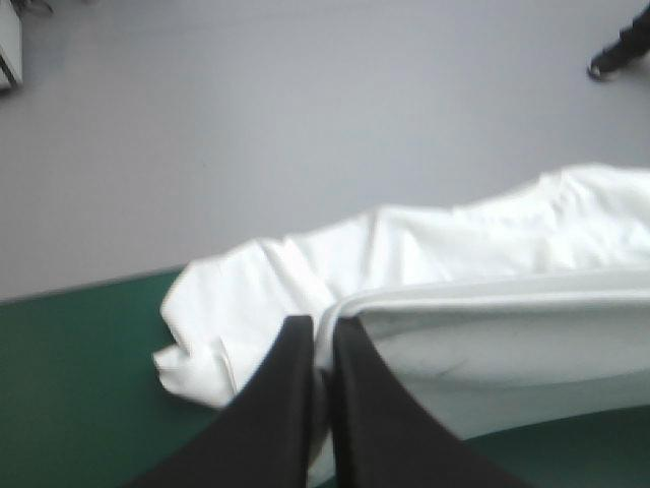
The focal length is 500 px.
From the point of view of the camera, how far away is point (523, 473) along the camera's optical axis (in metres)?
0.34

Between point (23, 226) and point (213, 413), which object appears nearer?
point (213, 413)

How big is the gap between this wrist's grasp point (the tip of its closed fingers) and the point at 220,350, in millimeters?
283

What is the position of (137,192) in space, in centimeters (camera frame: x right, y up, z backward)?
(-55.0, 7.9, -151.5)

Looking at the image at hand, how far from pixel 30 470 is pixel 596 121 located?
6.060ft

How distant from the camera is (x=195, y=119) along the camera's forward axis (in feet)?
5.62

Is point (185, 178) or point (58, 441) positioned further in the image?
point (185, 178)

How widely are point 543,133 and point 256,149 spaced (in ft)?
3.11

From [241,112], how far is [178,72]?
1.120 feet

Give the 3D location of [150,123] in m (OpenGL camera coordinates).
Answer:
(-0.574, 0.323, -1.706)

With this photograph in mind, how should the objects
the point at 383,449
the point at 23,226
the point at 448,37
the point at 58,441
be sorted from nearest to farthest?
the point at 383,449
the point at 58,441
the point at 23,226
the point at 448,37

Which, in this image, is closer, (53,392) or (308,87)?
(53,392)

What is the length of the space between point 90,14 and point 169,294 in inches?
83.25

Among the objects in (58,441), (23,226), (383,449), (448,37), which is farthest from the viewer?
(448,37)

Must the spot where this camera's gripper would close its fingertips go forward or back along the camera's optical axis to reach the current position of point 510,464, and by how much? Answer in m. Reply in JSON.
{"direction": "forward", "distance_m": 0.223}

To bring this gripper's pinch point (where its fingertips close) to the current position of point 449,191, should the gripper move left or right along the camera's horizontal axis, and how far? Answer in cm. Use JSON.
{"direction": "right", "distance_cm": 38.6}

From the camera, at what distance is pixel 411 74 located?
1854 mm

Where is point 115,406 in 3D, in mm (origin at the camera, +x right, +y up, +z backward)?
(-145, -132, -357)

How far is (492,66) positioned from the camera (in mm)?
1887

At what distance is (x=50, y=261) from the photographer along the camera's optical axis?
4.483ft

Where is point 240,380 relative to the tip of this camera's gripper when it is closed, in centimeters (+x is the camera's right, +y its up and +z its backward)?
(-6.1, -8.7, -24.9)

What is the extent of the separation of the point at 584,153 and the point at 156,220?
4.407 ft

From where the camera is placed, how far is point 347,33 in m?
2.01

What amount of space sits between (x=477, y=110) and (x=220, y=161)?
892 millimetres

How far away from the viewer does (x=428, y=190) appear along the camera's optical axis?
59.63 inches

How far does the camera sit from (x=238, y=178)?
5.074 ft

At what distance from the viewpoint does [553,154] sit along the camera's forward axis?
5.301 ft
